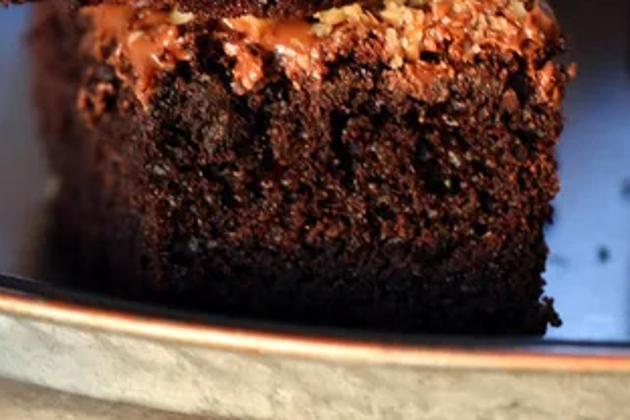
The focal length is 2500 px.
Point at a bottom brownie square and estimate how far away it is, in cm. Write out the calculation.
Pixel: (316, 154)
Opposite edges: (49, 150), (554, 154)
Apparent size = sqrt((554 - 49)^2 + (154 - 150)^2) = 505 px
Actual size ≈ 6.2 cm
Distance from the camera = focal length * actual size / apparent size = 2500 * 6.2 / 505 = 30.7 cm
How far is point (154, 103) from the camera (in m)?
0.30
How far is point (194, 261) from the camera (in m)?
0.31
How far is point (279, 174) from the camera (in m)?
0.31
